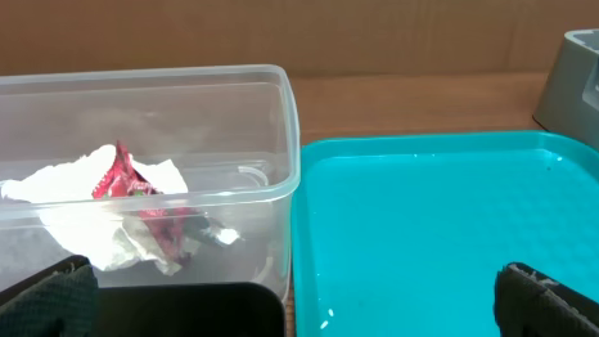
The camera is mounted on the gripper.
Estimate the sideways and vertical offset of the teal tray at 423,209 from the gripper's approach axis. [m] 0.106 right / 0.144 down
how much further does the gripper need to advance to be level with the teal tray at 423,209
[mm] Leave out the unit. 220
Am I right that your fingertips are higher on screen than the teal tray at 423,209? no
